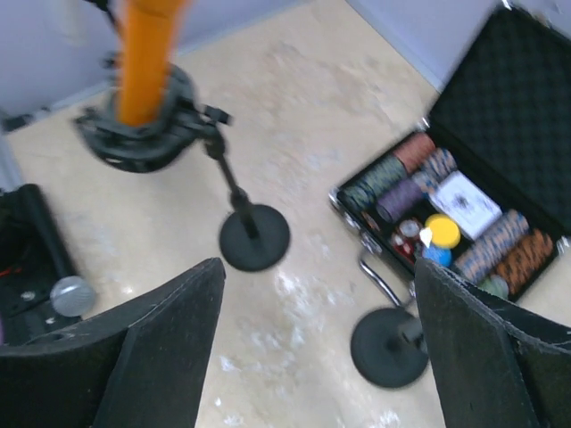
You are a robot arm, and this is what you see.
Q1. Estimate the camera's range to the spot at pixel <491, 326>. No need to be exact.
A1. 8 centimeters

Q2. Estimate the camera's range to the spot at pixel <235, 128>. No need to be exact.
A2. 70 centimeters

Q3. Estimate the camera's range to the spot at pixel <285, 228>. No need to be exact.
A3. 60 centimeters

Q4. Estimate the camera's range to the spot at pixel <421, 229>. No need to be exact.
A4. 57 centimeters

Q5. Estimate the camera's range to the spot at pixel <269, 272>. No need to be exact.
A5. 58 centimeters

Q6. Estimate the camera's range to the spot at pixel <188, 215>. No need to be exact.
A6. 63 centimeters

